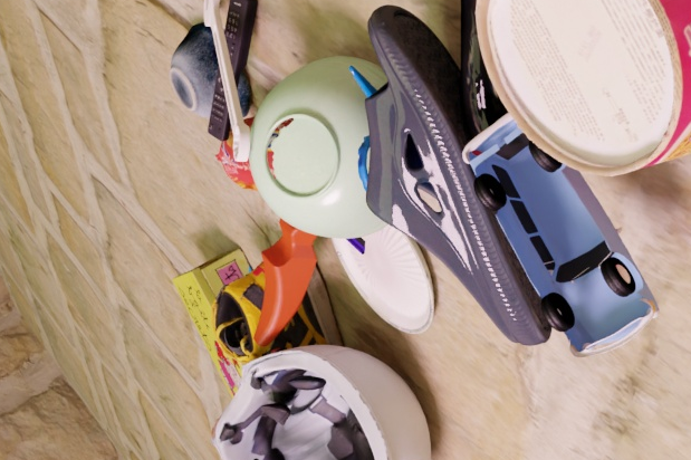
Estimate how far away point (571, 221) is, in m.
0.587
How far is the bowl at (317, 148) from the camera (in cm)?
81.8
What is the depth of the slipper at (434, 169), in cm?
72.4
